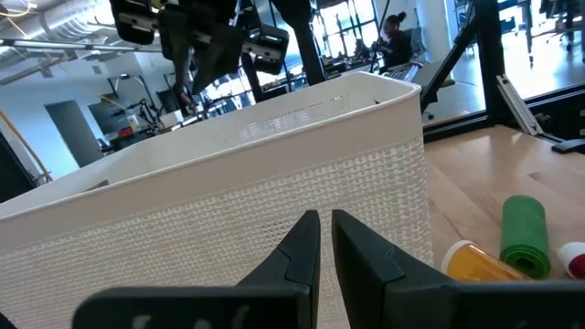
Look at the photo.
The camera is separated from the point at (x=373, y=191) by 17.6 cm.
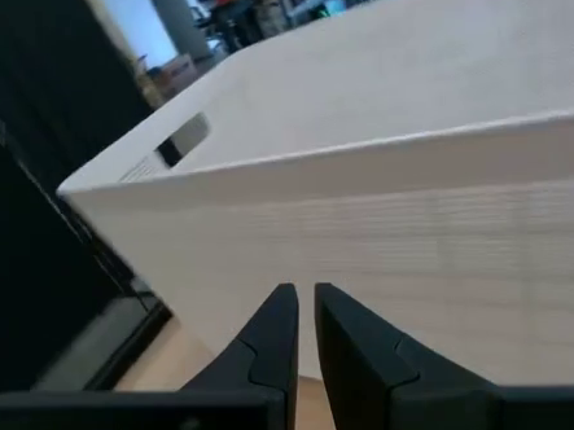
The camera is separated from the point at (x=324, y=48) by 41.8 cm.
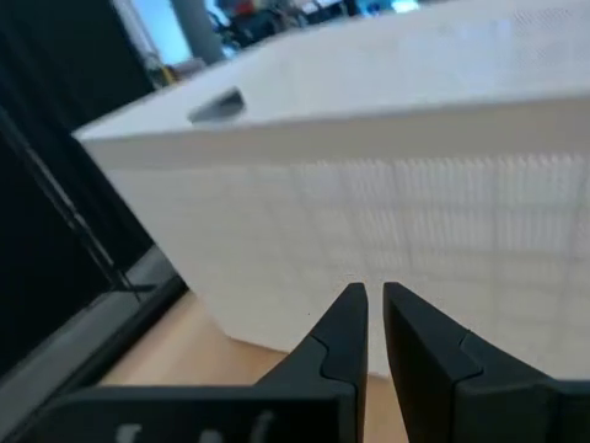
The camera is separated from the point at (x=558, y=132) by 13.2 cm.
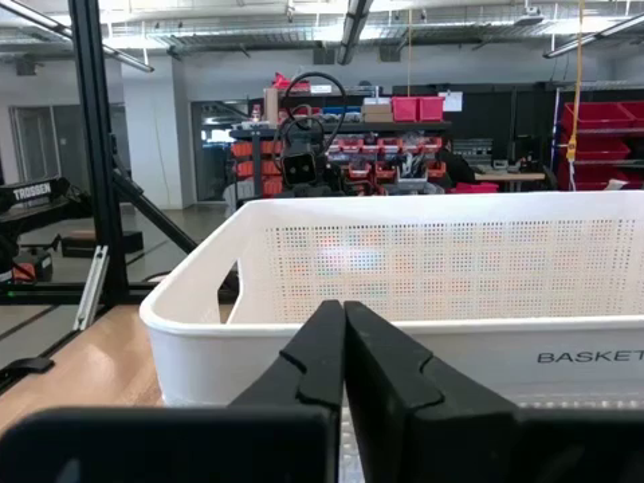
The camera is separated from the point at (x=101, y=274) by 70.7 cm.
